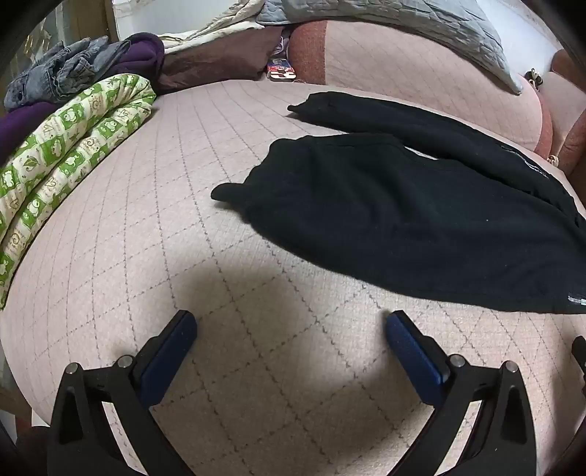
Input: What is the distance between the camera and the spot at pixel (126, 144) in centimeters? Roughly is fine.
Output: Approximately 27 cm
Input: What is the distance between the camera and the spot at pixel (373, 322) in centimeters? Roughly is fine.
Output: Approximately 10 cm
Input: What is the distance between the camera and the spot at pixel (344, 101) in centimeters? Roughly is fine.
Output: Approximately 24 cm
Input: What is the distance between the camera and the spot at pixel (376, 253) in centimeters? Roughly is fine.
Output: Approximately 12 cm
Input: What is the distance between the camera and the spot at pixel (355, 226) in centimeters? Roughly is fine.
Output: Approximately 13 cm
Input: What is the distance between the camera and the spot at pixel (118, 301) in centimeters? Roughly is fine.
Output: Approximately 11 cm
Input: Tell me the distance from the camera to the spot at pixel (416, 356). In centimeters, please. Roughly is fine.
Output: Approximately 7 cm
